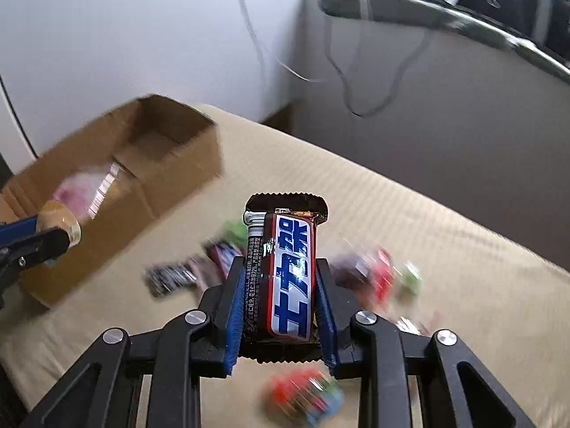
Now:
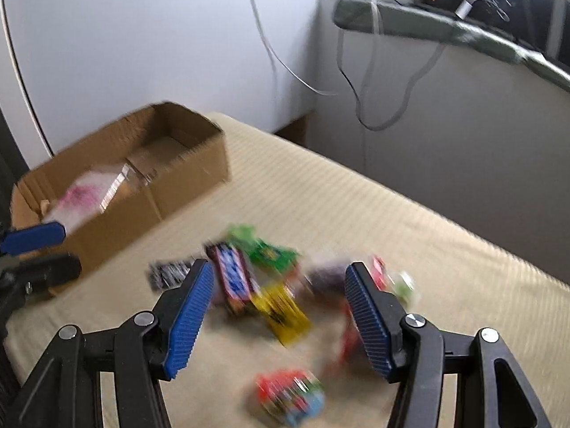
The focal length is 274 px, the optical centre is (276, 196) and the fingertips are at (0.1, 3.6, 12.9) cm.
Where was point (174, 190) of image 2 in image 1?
[166, 187]
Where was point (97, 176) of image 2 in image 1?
[84, 178]
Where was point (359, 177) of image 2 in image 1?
[356, 166]
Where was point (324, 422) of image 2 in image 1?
[344, 420]
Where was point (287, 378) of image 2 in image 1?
[302, 378]
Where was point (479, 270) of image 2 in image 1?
[479, 257]
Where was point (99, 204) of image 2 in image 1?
[88, 207]
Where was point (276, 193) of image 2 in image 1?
[273, 186]
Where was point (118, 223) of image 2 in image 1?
[110, 226]
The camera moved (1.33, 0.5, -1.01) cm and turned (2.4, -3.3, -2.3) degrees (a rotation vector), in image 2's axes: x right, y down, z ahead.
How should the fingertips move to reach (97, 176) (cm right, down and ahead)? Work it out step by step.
In image 1: (84, 178)
Lens distortion: too large to triangulate
Estimated depth ≈ 26.4 cm
Right of the camera ≈ -20.6 cm
Down from the camera ≈ -2.2 cm
From the fingertips = (right, down, depth) − fingertips = (-20.6, -2.2, 26.4) − (0.1, 3.6, 12.9) = (-20.7, -5.8, 13.5) cm
Between the fingers? no
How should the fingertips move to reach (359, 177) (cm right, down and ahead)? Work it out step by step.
In image 1: (356, 166)
Lens distortion: small
With the camera's turn undone = (356, 166) rotated by (-2.4, 3.3, 2.3) degrees = (374, 181)
Shift in x = 374 − 359 = 15 px
Pixels from centre = 374 − 276 = 98 px
Depth = (focal length × move right − pixels from centre × move ahead) ÷ shift = (274 × 1.33 − 98 × (-1.01)) ÷ 15 = (364.42 − (-98.98)) ÷ 15 = 463.4 ÷ 15 = 30.9 cm
Right of the camera ≈ 9.6 cm
Down from the camera ≈ -2.2 cm
From the fingertips = (right, down, depth) − fingertips = (9.6, -2.2, 30.9) − (0.1, 3.6, 12.9) = (9.5, -5.8, 18.0) cm
Between the fingers? no
